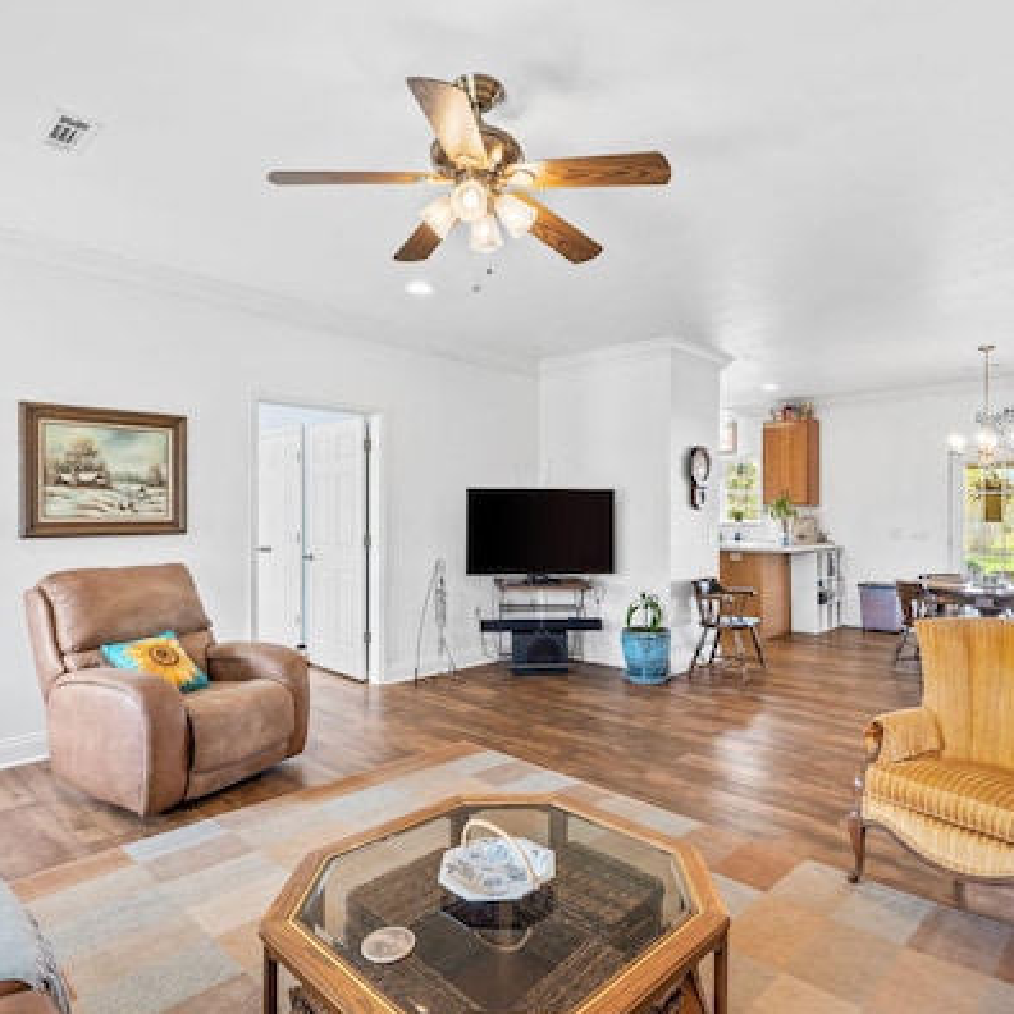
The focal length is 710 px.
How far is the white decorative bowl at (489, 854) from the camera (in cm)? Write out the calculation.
Edge pixels: (439, 864), (555, 863)
True span ~ 29.1 cm
Apparent span = sqrt((555 - 439)**2 + (864 - 863)**2) = 116 px
Depth = focal length * true span / apparent span = 710 * 29.1 / 116 = 178.1 cm
